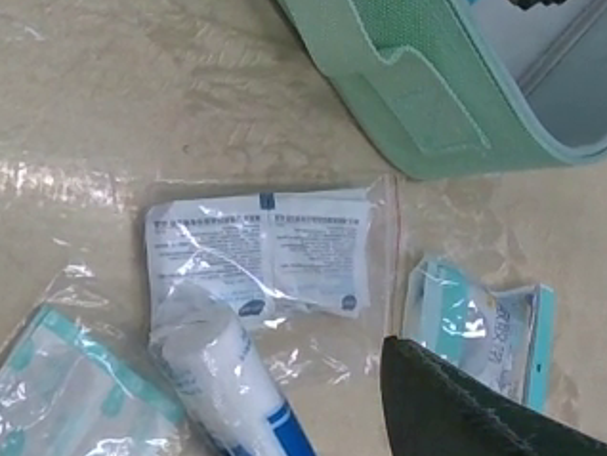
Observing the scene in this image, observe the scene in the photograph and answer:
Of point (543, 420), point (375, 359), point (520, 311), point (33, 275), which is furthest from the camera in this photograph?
point (520, 311)

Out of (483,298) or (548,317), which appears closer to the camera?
(483,298)

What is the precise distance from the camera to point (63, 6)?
0.258 meters

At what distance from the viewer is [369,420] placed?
1.068ft

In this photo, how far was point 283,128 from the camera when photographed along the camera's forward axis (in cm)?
30.6

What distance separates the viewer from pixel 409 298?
0.333 meters

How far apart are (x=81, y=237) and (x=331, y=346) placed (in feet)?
0.371

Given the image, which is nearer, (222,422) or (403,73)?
(222,422)

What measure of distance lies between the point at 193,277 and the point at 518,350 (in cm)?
16.8

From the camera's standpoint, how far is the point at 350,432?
32.0 centimetres

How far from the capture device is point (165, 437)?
0.888ft

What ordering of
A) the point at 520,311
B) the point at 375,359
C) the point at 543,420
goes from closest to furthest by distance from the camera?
the point at 543,420 → the point at 375,359 → the point at 520,311

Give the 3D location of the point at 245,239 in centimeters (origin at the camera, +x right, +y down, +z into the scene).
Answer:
(-2.2, 0.4, 28.0)

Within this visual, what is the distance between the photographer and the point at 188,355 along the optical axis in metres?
0.245

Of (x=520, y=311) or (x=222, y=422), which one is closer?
(x=222, y=422)

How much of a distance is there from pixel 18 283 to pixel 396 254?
0.533ft

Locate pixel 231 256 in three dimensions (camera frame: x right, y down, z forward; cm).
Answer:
(-2.7, 1.1, 27.7)

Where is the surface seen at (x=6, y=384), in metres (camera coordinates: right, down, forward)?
(-0.100, 0.053, 0.242)

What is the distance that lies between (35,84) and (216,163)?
75 millimetres

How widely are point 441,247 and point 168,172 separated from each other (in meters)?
0.138

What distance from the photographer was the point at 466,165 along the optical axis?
0.304 m

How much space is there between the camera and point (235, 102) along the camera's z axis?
295 millimetres

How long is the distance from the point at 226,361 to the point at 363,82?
124 millimetres
